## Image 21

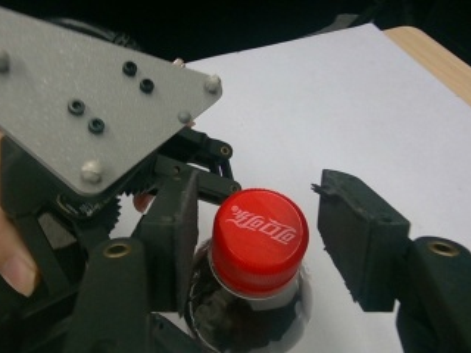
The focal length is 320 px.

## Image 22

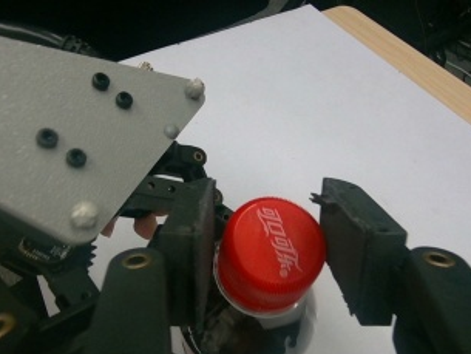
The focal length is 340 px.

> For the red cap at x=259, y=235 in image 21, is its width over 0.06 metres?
no
